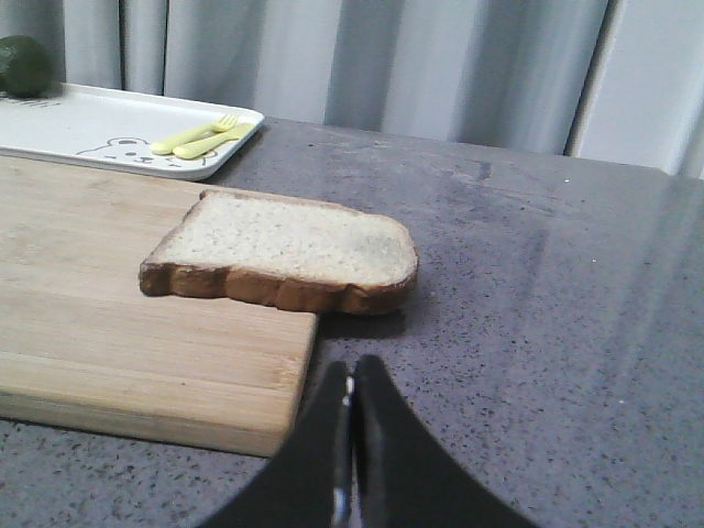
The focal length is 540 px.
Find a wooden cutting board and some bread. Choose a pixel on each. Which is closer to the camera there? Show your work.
Wooden cutting board: pixel (99, 356), depth: about 22.1 cm
Bread: pixel (287, 253), depth: about 29.1 cm
Compare the depths: 22.1 < 29.1
Closer to the camera: wooden cutting board
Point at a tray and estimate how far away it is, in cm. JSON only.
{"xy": [91, 127], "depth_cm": 56.2}
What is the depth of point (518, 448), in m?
0.226
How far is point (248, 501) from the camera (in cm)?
6.5
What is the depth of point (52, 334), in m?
0.230
